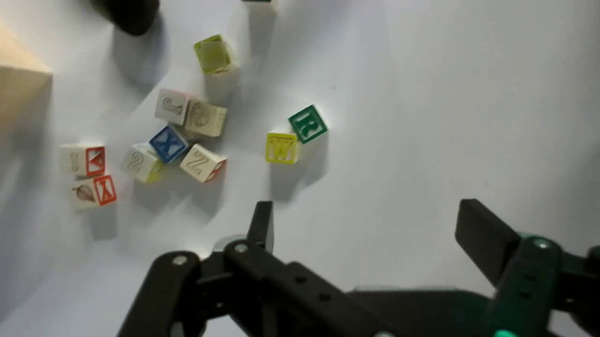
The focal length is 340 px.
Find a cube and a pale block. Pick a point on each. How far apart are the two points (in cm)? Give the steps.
Cube: at (82, 157), depth ≈ 34.8 cm
Pale block: at (207, 115), depth ≈ 34.0 cm
Gap across the image ≈ 13.5 cm
Depth gap = 34.8 − 34.0 = 0.8 cm
Distance = √(gap across the image² + depth gap²) = √(13.5² + 0.8²) = 13.5 cm
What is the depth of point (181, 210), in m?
0.397
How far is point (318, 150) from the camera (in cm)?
36.6
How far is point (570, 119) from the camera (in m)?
0.336
